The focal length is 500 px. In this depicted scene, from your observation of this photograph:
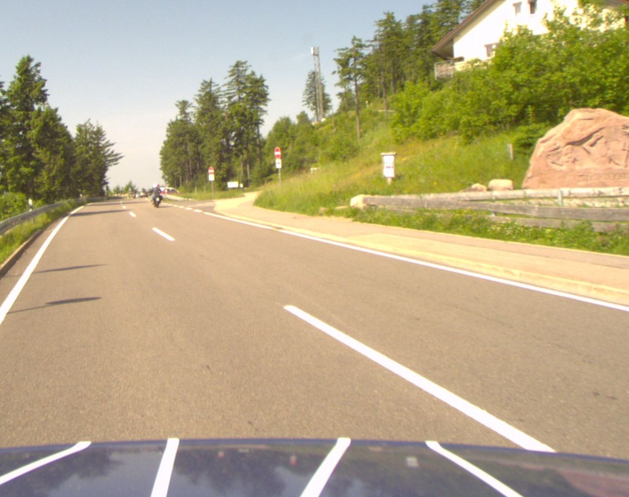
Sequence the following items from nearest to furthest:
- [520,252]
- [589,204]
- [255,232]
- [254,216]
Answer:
[520,252] < [589,204] < [255,232] < [254,216]

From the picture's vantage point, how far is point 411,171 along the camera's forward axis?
21820 millimetres

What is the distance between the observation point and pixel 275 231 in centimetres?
1627

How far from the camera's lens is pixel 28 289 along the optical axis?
301 inches

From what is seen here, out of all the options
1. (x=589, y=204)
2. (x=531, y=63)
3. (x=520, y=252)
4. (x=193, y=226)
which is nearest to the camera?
(x=520, y=252)

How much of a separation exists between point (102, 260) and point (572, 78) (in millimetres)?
18319

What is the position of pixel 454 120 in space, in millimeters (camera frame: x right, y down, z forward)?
(6945, -6907, 29382)

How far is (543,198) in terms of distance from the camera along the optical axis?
1403cm

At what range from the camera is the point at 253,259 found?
10814 mm

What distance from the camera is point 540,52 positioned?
22421 millimetres

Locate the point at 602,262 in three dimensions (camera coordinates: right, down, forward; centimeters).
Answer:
(423, 14, 956)

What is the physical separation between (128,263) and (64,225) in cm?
1242

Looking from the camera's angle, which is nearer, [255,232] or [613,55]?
[255,232]

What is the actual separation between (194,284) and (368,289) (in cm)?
266

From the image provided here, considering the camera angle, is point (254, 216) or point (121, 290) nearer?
point (121, 290)

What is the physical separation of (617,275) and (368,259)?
149 inches

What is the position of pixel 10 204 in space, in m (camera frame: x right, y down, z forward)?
(-19.77, -2.63, 29.06)

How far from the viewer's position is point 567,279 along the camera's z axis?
8.44 metres

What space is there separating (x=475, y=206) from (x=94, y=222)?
1542 centimetres

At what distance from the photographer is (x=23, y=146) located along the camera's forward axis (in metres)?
40.7

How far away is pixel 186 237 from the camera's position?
48.4 feet

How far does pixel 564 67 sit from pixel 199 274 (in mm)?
20982

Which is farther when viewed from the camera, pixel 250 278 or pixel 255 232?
pixel 255 232
